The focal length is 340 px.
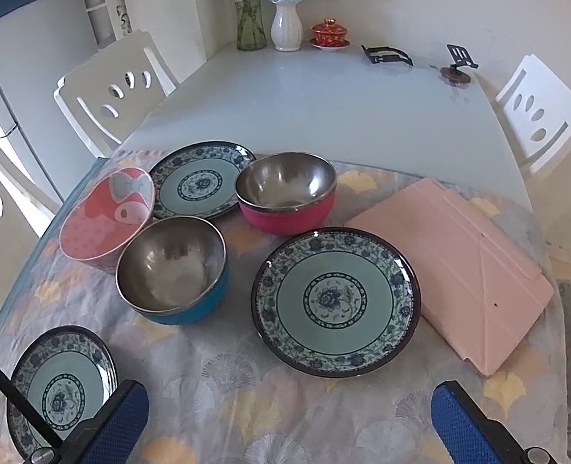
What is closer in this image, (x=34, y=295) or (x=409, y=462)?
(x=409, y=462)

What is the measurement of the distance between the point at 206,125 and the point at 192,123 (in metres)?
0.037

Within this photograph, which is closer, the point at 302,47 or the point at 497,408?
the point at 497,408

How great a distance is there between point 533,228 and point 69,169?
1.372 meters

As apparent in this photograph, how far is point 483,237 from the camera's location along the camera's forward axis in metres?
0.382

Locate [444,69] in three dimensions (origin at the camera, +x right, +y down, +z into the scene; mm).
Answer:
(452, -491, 819)

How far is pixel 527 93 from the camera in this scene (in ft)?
2.079

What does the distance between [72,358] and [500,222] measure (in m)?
0.588

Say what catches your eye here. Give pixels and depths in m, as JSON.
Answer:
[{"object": "cartoon bowl", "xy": [107, 218], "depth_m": 0.426}]

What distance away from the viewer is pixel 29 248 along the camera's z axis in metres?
0.573

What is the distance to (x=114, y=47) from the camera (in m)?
0.665

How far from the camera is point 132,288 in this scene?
1.047 feet

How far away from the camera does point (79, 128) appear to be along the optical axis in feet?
1.999

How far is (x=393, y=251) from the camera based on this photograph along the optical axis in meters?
0.359

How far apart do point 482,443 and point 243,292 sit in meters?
0.315

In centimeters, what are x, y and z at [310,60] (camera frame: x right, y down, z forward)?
(6.7, -47.4, 83.4)

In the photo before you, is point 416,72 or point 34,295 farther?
point 416,72

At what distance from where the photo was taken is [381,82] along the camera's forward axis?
729mm
